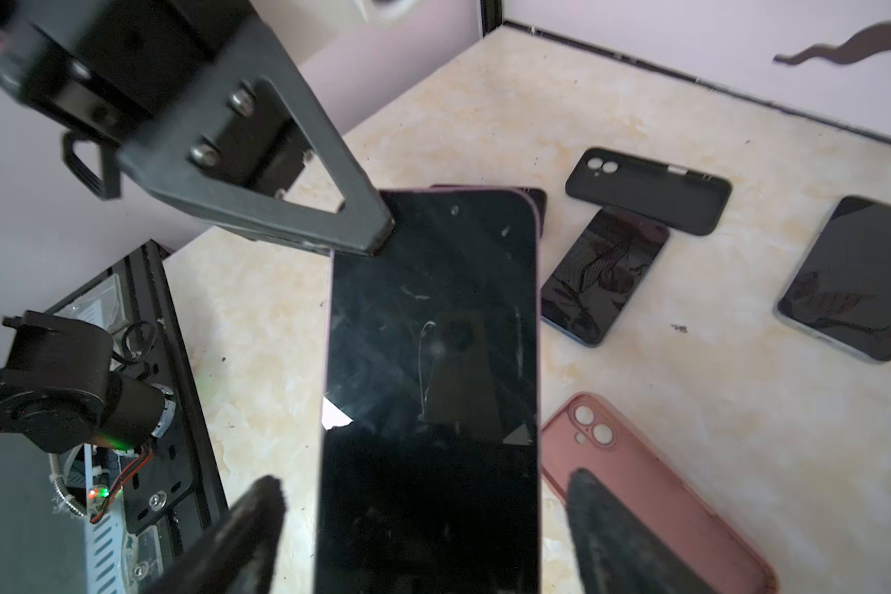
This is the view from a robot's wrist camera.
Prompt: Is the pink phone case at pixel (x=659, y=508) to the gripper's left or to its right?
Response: Right

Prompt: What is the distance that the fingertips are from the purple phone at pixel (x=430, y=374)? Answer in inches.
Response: 1.2 in

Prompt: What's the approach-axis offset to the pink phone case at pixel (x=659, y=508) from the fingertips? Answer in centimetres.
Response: 9.0 cm

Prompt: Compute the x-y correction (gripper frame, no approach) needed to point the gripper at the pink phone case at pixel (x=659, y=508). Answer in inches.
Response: 6.7 in right; 5.9 in down

